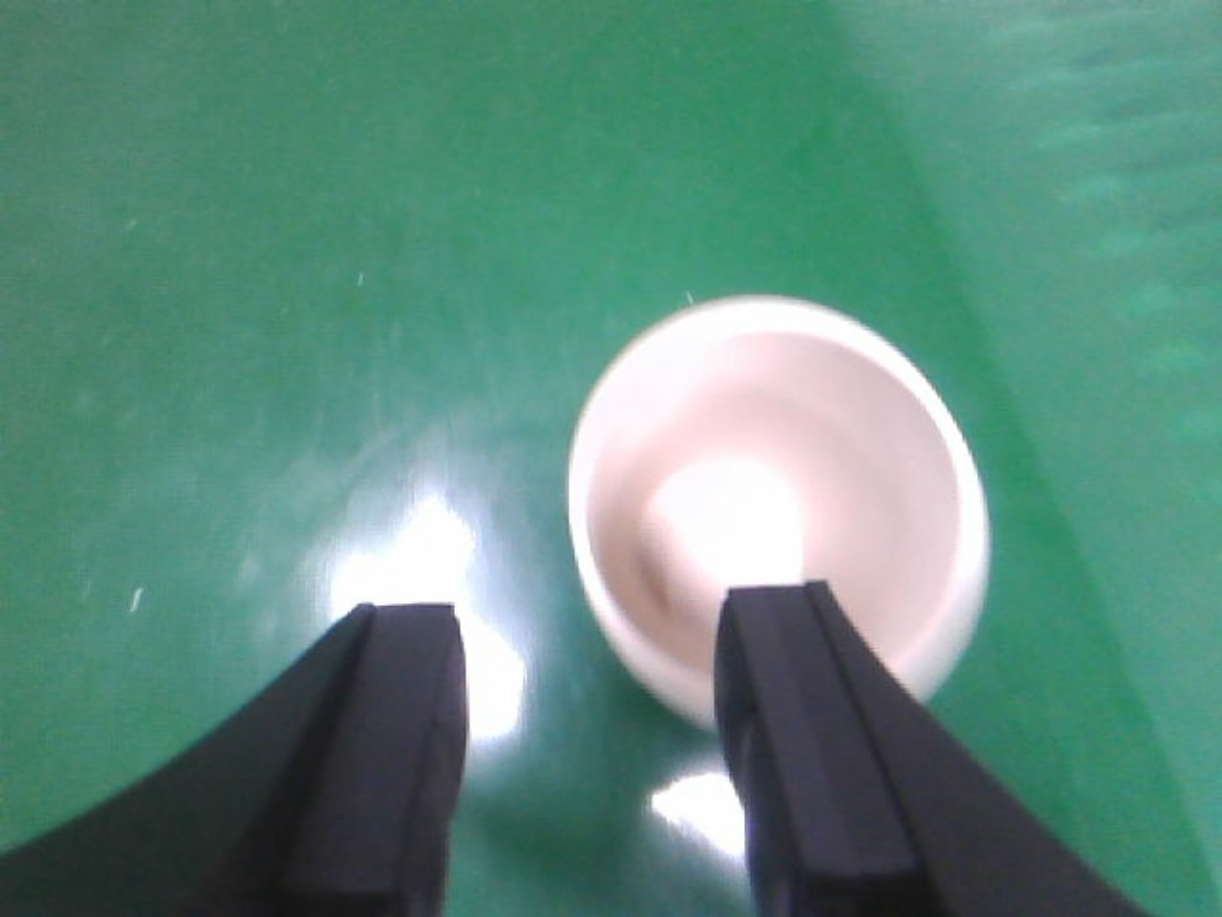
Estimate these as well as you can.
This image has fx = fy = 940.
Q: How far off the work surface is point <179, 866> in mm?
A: ~218 mm.
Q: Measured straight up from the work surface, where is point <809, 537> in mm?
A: ~35 mm.
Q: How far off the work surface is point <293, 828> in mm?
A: ~206 mm.
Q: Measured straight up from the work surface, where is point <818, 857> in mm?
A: ~207 mm.
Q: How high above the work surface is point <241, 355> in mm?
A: ~0 mm.
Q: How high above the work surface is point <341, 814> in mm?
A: ~203 mm.
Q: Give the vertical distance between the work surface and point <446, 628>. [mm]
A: ~183 mm.
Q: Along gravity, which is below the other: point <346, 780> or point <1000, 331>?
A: Point <1000, 331>.
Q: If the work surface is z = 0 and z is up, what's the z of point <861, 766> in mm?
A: ~200 mm.
